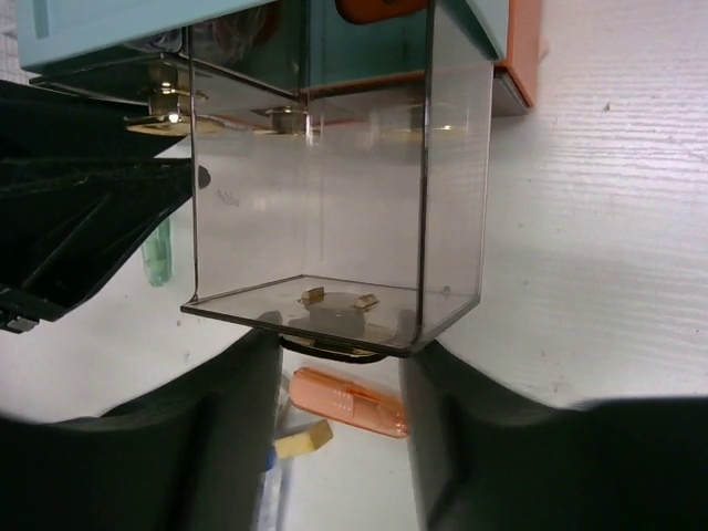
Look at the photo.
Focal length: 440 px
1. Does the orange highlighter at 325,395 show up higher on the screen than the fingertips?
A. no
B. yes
A
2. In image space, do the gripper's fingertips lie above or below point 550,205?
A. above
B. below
B
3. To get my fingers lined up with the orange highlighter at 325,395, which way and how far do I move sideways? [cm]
1.4 cm to the left.
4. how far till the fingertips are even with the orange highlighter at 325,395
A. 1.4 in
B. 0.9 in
A
